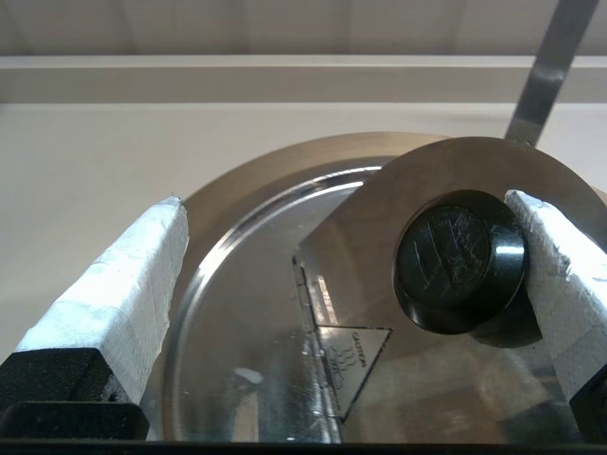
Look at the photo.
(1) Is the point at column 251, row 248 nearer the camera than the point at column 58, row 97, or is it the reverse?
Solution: the point at column 251, row 248
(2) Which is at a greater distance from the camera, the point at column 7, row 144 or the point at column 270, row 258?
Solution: the point at column 7, row 144
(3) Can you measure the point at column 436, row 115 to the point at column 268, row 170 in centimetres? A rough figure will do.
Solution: 13 cm
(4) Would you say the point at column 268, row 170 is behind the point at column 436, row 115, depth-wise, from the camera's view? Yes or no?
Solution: no
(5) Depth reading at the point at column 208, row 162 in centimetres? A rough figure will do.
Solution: 26 cm
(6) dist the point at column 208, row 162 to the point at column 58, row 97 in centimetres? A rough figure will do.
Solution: 14 cm
